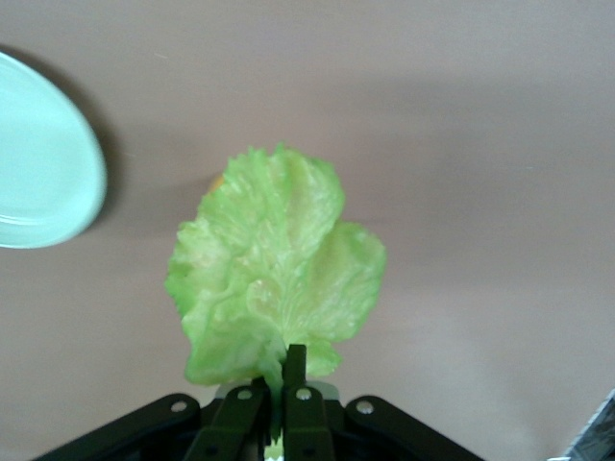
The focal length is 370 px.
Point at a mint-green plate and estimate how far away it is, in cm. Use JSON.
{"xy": [43, 163], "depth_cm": 36.5}
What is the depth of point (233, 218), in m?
0.139
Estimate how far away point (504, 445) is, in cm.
75.7
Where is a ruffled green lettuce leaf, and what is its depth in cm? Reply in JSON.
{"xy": [274, 279], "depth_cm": 14.3}
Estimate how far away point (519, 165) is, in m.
0.427
